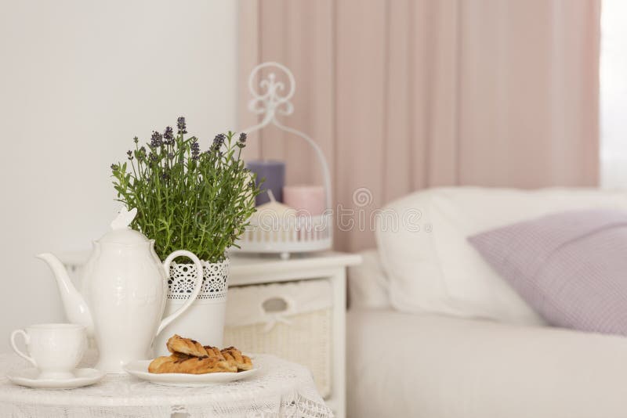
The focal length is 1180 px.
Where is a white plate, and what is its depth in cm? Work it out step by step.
Position in the image: (185, 377)
Edges: (124, 368), (254, 374)
Span in the image = √((254 − 124)² + (374 − 368)²) = 130 px
Real span ≈ 18.3 cm
Depth = focal length × real span / span in the image = 1180 × 18.3 / 130 = 166.1 cm
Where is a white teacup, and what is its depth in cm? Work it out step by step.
Position in the image: (53, 347)
Edges: (11, 342), (84, 352)
Span in the image = √((84 − 11)² + (352 − 342)²) = 74 px
Real span ≈ 10.4 cm
Depth = focal length × real span / span in the image = 1180 × 10.4 / 74 = 165.8 cm
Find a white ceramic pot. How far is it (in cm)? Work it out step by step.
Position in the image: (201, 309)
Edges: (168, 354), (211, 263)
Span in the image = √((211 − 168)² + (354 − 263)²) = 101 px
Real span ≈ 15.7 cm
Depth = focal length × real span / span in the image = 1180 × 15.7 / 101 = 183.4 cm
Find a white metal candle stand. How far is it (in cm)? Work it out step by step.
Position in the image: (287, 226)
Edges: (270, 62), (295, 251)
Span in the image = √((295 − 270)² + (251 − 62)²) = 191 px
Real span ≈ 40.7 cm
Depth = focal length × real span / span in the image = 1180 × 40.7 / 191 = 251.4 cm
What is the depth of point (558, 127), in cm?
336.9
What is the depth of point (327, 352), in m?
2.527
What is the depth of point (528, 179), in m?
3.317
